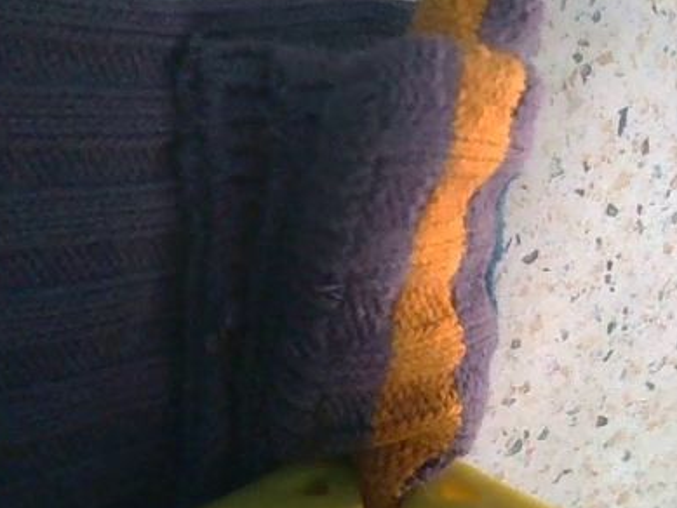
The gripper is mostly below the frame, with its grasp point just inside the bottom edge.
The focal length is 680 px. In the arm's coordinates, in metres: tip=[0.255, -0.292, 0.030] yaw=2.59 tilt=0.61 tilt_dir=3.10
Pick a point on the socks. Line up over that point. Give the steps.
Socks: pixel (23, 211)
Where the gripper would land: (314, 433)
Error right in the image ≈ -0.040 m
Error up in the image ≈ 0.041 m
Image right, in the arm's axes = (cos(yaw), sin(yaw)) = (cos(2.59), sin(2.59)) = (-0.852, 0.524)
Image up, in the arm's axes = (-sin(yaw), cos(yaw)) = (-0.524, -0.852)
Move = error right · image right + error up · image up = -0.040 · (-0.852, 0.524) + 0.041 · (-0.524, -0.852) = (0.013, -0.056) m
Target = tip + move = (0.255, -0.292) + (0.013, -0.056) = (0.268, -0.348) m
Distance to move = √(0.013² + (-0.056)²) = 0.057 m
Lined up to begin with (within 0.02 m)? 0.057 ≥ 0.02, so no
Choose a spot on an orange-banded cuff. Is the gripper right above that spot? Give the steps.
Orange-banded cuff: pixel (449, 230)
Where the gripper would land: (314, 433)
Error right in the image ≈ 0.000 m
Error up in the image ≈ 0.039 m
Image right, in the arm's axes = (cos(yaw), sin(yaw)) = (cos(2.59), sin(2.59)) = (-0.852, 0.524)
Image up, in the arm's axes = (-sin(yaw), cos(yaw)) = (-0.524, -0.852)
Move = error right · image right + error up · image up = 0.000 · (-0.852, 0.524) + 0.039 · (-0.524, -0.852) = (-0.020, -0.033) m
Target = tip + move = (0.255, -0.292) + (-0.020, -0.033) = (0.235, -0.325) m
Distance to move = √((-0.020)² + (-0.033)²) = 0.039 m
Lined up (within 0.02 m)? 0.039 ≥ 0.02, so no
